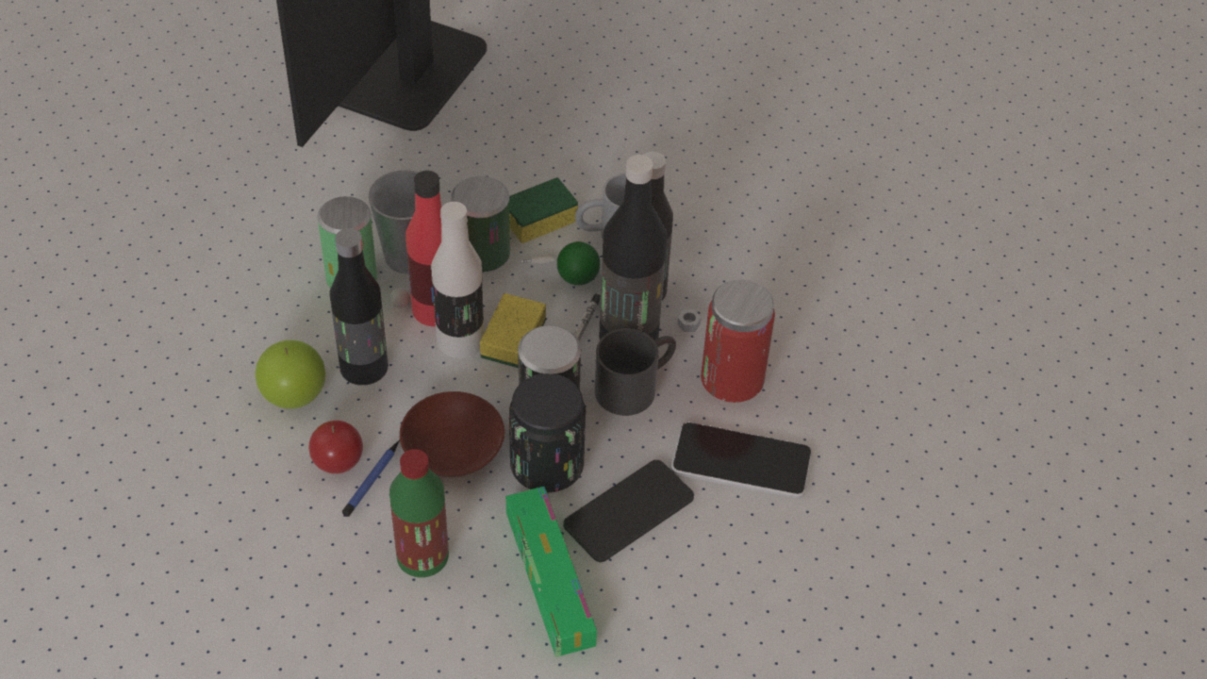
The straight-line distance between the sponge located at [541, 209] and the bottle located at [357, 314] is 0.36 meters.
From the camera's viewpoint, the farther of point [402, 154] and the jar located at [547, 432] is point [402, 154].
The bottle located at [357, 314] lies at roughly 2.00 meters from the camera.
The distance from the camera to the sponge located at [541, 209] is 2.25 meters.
